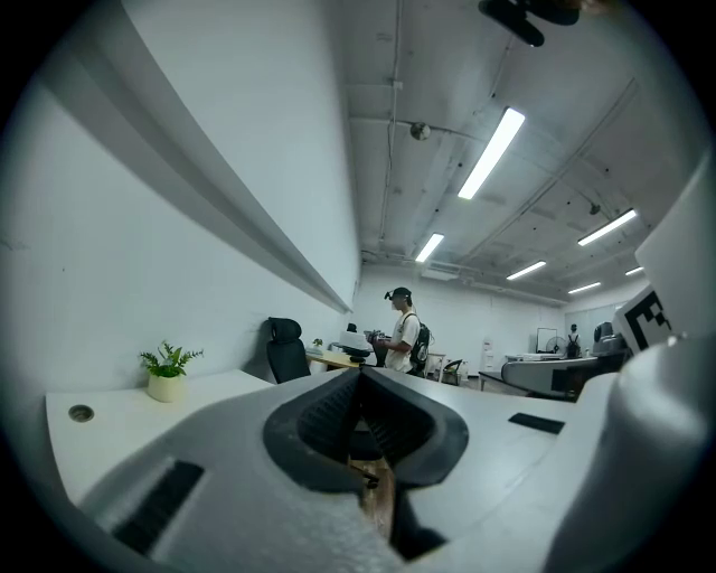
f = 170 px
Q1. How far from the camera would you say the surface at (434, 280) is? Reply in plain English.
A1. Seen from the camera, the surface at (434, 280) lies at a depth of 5.11 m.

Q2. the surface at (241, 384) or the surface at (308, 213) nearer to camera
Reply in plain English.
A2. When the surface at (241, 384) and the surface at (308, 213) are compared by distance to the camera, the closer is the surface at (241, 384).

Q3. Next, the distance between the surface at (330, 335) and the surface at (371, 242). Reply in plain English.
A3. The estimated distance from the surface at (371, 242) to the surface at (330, 335) is 2.48 m.

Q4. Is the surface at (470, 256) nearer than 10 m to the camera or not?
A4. yes

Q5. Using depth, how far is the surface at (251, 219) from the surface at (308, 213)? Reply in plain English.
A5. The distance from the surface at (251, 219) to the surface at (308, 213) is 0.41 m.

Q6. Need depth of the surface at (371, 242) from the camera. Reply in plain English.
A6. The surface at (371, 242) sits 4.18 m from the camera.

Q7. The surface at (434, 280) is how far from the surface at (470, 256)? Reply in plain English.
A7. The surface at (434, 280) lies at a distance from the surface at (470, 256) of about 1.39 m.

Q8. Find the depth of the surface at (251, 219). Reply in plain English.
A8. The surface at (251, 219) appears at a camera distance of 0.69 m.

